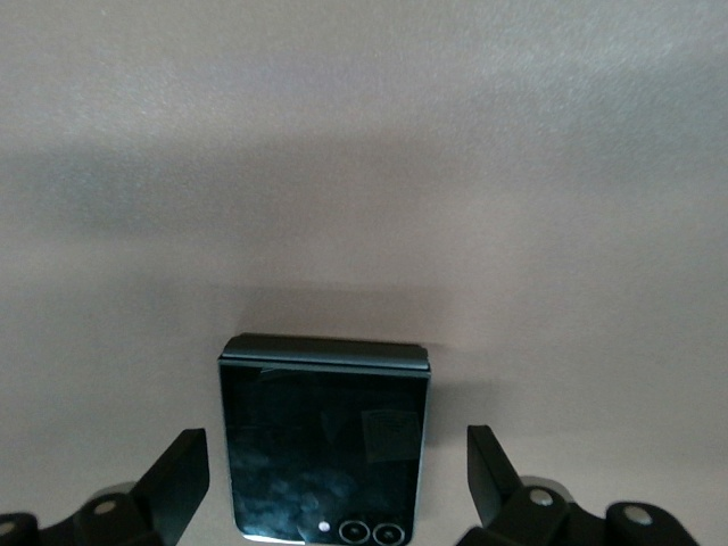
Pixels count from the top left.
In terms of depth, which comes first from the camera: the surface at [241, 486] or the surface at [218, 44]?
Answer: surface at [218, 44]
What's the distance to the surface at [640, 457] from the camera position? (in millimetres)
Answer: 167
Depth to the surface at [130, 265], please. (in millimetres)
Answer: 153
